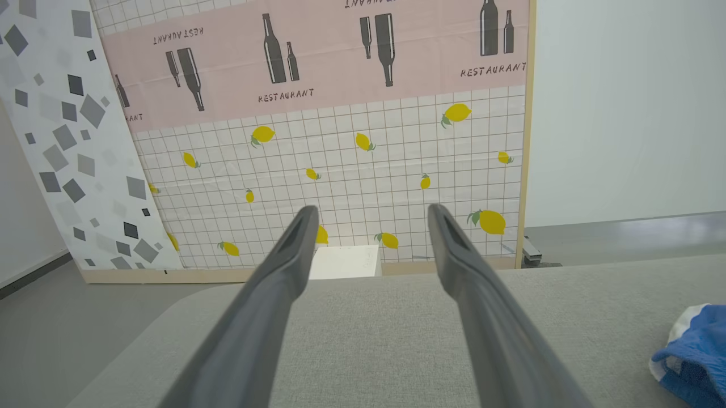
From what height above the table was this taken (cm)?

approx. 25.0cm

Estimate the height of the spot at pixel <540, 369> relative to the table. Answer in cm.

approx. 19.3cm

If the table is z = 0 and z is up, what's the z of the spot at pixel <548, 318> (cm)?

approx. 0.0cm

